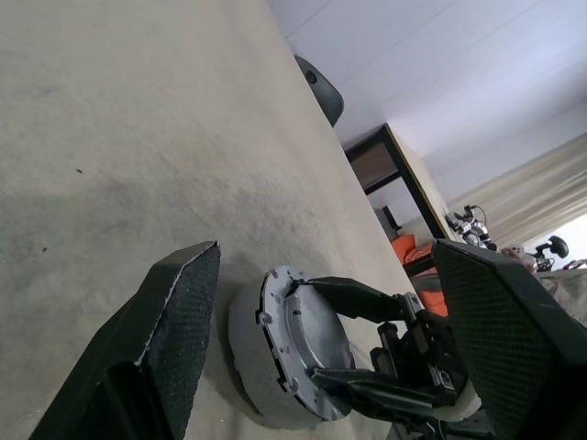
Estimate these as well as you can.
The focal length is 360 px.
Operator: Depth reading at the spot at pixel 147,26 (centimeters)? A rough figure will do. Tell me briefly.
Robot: It's 26cm away.
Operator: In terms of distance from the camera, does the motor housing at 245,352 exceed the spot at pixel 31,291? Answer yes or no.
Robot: yes
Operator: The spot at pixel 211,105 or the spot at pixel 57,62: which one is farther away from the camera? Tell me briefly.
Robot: I think the spot at pixel 211,105.
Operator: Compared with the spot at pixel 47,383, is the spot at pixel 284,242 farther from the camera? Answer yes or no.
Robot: yes
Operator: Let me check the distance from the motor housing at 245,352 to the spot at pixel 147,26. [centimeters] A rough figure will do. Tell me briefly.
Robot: roughly 24cm
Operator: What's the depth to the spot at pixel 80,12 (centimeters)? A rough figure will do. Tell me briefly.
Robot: It's about 20cm away.
